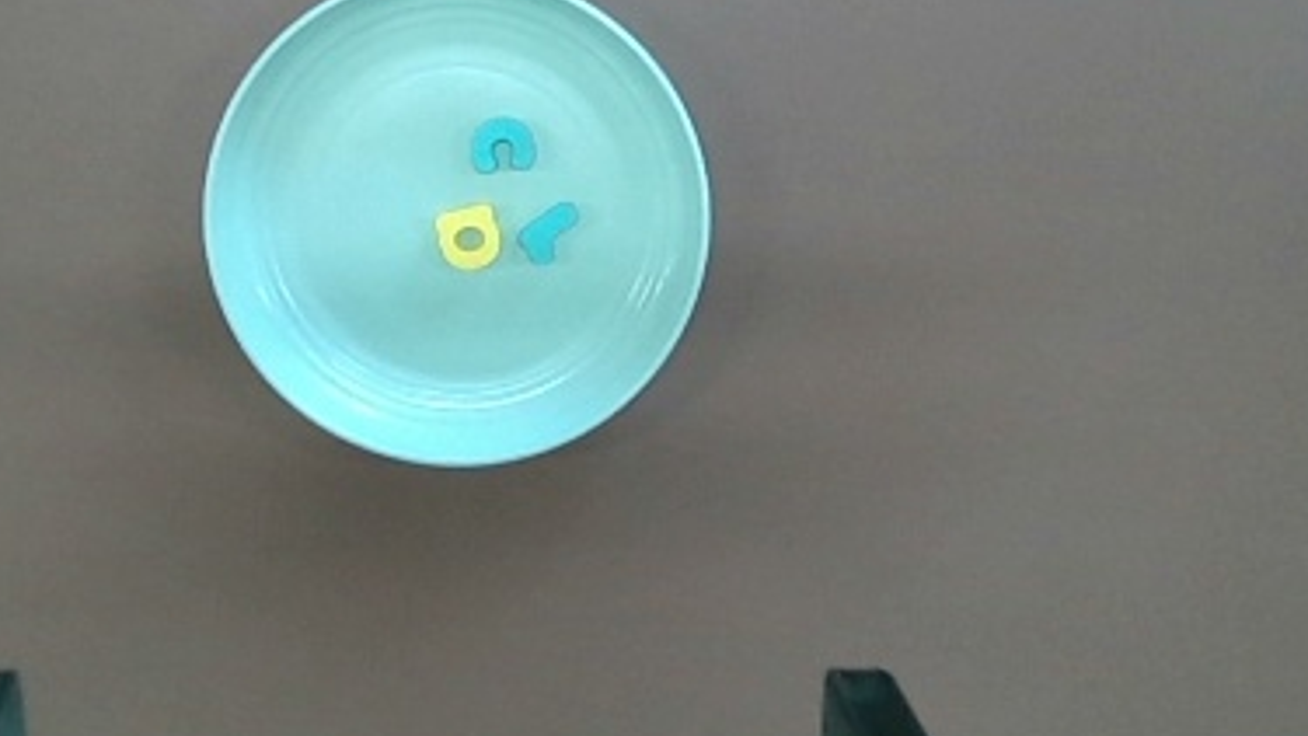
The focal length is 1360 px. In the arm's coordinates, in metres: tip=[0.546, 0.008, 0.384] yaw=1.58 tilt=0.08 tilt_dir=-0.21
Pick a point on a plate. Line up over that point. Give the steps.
Plate: at (458, 193)
Going straight down, the gripper lands at: (505, 180)
Error right in the picture ≈ -0.019 m
Error up in the picture ≈ -0.005 m
Picture right, in the arm's axes = (cos(yaw), sin(yaw)) = (cos(1.58), sin(1.58)) = (-0.009, 1.000)
Picture up, in the arm's axes = (-sin(yaw), cos(yaw)) = (-1.000, -0.009)
Move = error right × picture right + error up × picture up = -0.019 × (-0.009, 1.000) + (-0.005) × (-1.000, -0.009) = (0.005, -0.019) m
Goal = tip + move = (0.546, 0.008) + (0.005, -0.019) = (0.551, -0.011) m
Distance to move = √(0.005² + (-0.019)²) = 0.01965 m
Already lined up (within 0.02 m)? 0.01965 < 0.02, so yes
